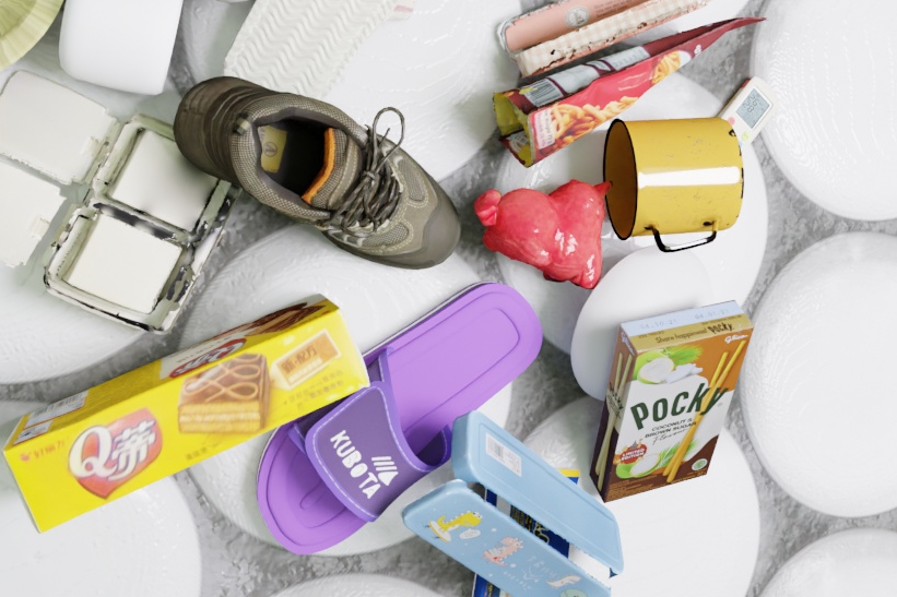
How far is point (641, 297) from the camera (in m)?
0.816
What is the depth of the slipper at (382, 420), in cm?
77.6
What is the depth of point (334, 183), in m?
0.667
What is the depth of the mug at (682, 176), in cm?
82.6
